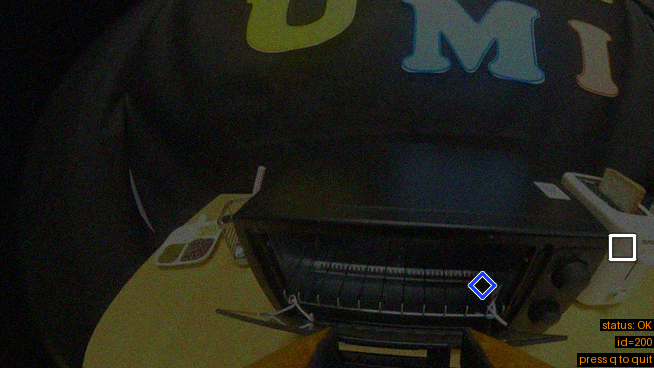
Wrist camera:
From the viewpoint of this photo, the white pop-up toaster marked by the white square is 15.9 centimeters away.
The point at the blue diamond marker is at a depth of 24.7 centimeters.
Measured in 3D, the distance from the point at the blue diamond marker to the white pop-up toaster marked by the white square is 20.5 centimeters.
